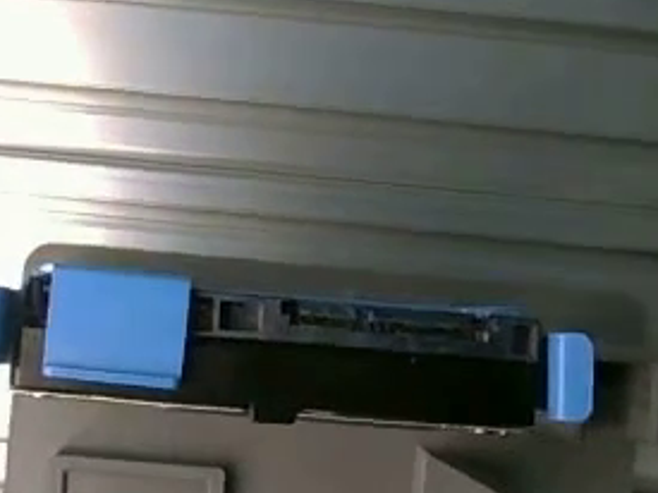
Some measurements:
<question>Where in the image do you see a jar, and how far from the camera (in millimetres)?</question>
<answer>jar not visible</answer>
<question>Which is further into the scene, pixel (427, 221) or pixel (506, 429)?</question>
<answer>pixel (427, 221)</answer>
<question>Please report the distance between the lens and the table located at (412, 56). (Unit: millimetres)</question>
<answer>approx. 346 mm</answer>
